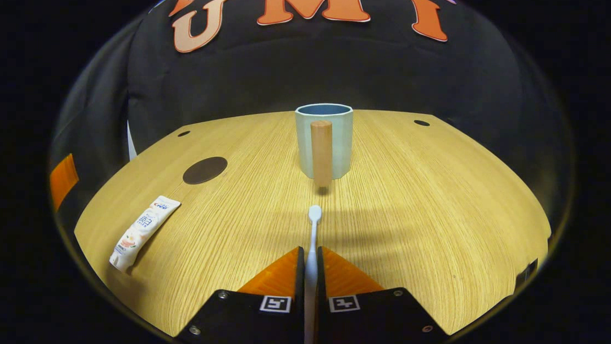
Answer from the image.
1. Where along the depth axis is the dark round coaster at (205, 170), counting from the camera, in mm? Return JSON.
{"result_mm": 281}
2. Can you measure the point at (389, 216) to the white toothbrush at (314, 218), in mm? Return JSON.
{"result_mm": 83}
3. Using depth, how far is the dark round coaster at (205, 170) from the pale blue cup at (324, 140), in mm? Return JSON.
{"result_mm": 234}
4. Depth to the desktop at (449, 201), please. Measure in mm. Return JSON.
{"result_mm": 174}
